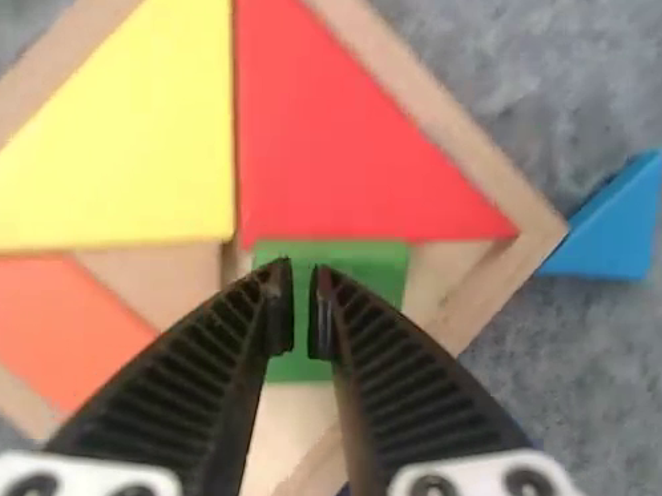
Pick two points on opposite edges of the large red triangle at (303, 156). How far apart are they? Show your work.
True size ≈ 4.5 cm
Endpoints: (239, 217), (378, 86)
Size in the image = √((378 - 239)² + (217 - 86)²) = 191 px
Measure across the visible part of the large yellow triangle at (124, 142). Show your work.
True size ≈ 4.8 cm
Endpoints: (64, 84), (226, 239)
Size in the image = √((226 - 64)² + (239 - 84)²) = 224 px
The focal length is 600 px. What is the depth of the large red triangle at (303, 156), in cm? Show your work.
Depth = focal length × true size / size in the image = 600 × 4.5 / 191 = 14.1 cm
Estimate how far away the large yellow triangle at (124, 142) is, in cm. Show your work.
Depth = focal length × true size / size in the image = 600 × 4.8 / 224 = 12.9 cm
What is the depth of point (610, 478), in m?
0.180
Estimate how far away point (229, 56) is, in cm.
13.6
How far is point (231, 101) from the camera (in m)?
0.137
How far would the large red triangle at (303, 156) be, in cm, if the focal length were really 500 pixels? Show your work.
Depth = focal length × true size / size in the image = 500 × 4.5 / 191 = 11.8 cm
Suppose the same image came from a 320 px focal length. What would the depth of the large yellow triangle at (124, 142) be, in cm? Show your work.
Depth = focal length × true size / size in the image = 320 × 4.8 / 224 = 6.9 cm
